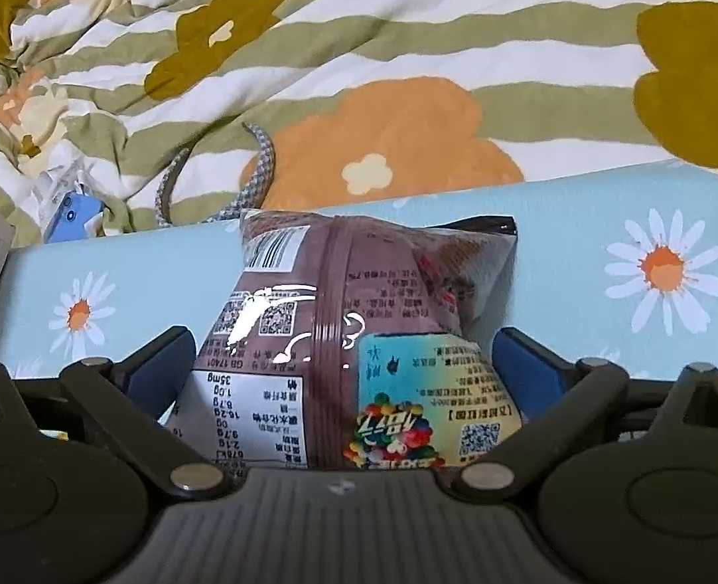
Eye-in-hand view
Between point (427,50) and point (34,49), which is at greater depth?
Point (34,49)
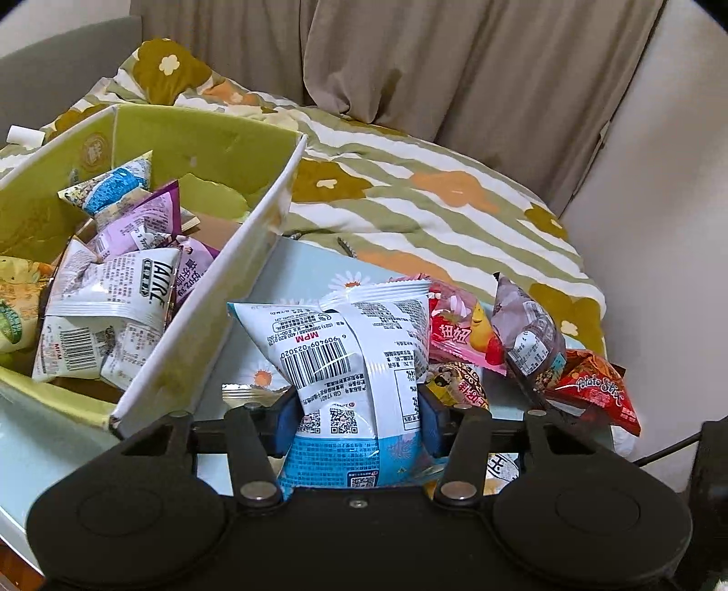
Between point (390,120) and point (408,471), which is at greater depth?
Point (390,120)
